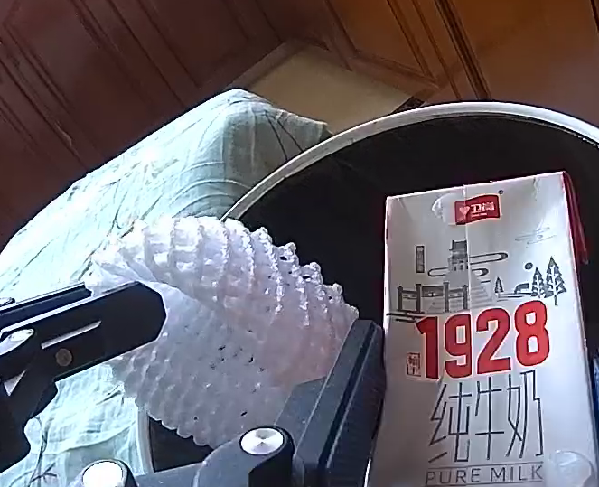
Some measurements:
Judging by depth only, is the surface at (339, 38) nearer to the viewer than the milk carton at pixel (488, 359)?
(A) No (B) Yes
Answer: A
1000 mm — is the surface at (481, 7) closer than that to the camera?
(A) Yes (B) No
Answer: A
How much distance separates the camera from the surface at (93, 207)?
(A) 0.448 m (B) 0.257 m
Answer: A
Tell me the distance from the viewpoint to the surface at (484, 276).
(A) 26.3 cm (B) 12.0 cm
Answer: B
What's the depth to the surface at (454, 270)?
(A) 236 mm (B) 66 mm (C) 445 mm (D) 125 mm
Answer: D
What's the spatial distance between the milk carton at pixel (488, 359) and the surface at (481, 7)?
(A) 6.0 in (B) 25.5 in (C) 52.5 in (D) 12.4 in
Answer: B
